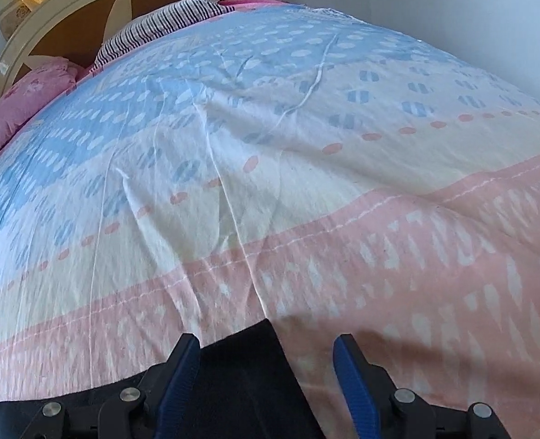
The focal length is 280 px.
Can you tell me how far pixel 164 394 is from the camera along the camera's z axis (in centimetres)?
6.6

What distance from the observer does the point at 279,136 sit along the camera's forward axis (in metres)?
0.226

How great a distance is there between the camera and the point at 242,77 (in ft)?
1.111

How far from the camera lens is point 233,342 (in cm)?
12.6

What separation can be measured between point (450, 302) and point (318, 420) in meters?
0.080

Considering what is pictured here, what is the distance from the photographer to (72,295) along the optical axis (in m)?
0.175

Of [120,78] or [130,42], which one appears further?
[130,42]

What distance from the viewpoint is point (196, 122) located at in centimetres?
28.1

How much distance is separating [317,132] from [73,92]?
974 mm

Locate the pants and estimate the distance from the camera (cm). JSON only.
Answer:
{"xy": [244, 409], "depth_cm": 10.3}

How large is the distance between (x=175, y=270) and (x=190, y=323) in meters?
0.039

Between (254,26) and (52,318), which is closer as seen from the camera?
(52,318)

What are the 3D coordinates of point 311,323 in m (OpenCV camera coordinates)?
(0.020, 0.048, 0.124)

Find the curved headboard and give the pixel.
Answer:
(87, 10)

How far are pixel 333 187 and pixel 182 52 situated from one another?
57.2 cm

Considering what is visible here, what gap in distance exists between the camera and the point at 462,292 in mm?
109

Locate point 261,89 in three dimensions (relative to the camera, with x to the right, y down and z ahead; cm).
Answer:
(-0.9, -14.9, 29.8)

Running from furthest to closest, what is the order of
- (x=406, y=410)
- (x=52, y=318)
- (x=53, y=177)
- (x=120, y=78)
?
(x=120, y=78)
(x=53, y=177)
(x=52, y=318)
(x=406, y=410)

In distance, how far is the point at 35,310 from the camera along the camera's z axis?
0.176m
